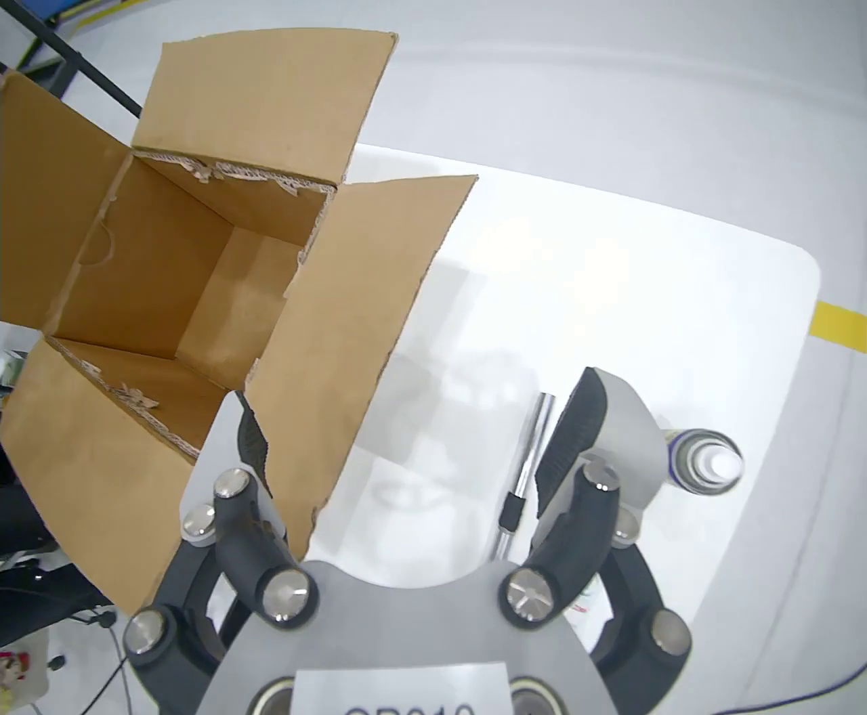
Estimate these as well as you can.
If the robot visits the white cap at (721, 465) first and then the shiny metal rod at (537, 420), which way does it travel between them, right or left?
A) left B) right
A)
With the camera turned upside down around its lens axis, which side of the white cap at (721, 465) would the shiny metal rod at (537, 420) be on, right or left?
A) right B) left
A)
